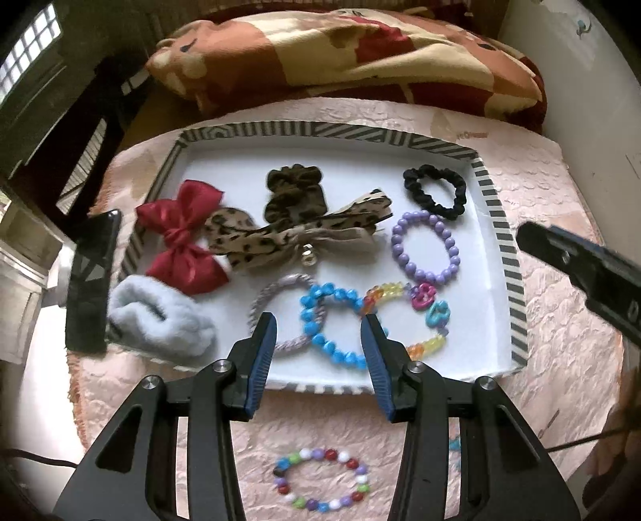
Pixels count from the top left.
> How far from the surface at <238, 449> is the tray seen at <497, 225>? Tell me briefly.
approx 29.1 cm
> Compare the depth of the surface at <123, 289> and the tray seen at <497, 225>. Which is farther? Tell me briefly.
The more distant is the tray seen at <497, 225>.
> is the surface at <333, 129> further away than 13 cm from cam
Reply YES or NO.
YES.
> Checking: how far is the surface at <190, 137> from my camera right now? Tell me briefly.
I'd estimate 22.0 cm.
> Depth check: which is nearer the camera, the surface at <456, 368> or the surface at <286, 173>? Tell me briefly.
The surface at <456, 368> is nearer.
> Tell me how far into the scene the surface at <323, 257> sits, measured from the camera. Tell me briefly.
19.4 cm.
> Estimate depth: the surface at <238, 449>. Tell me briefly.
Depth: 13.8 cm.
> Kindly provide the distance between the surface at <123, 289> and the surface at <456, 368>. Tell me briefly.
Just about 26.1 cm.
